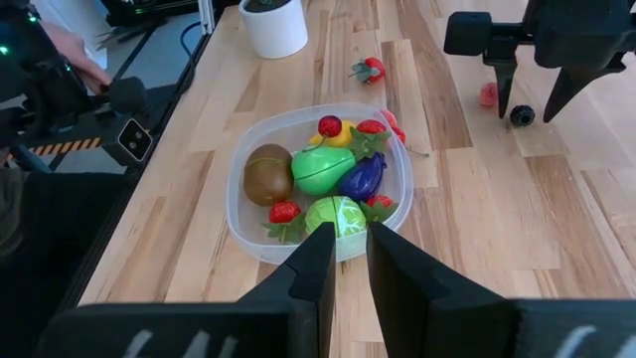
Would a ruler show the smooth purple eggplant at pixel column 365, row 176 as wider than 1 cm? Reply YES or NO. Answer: YES
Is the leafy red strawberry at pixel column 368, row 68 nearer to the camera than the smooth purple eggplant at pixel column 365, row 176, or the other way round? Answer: The smooth purple eggplant.
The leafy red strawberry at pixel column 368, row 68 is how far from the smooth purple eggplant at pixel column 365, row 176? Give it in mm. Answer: Around 202 mm.
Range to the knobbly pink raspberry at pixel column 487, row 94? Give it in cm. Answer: 37.4 cm, roughly.
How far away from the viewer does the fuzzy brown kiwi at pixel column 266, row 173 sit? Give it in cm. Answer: Somewhere near 30.5 cm.
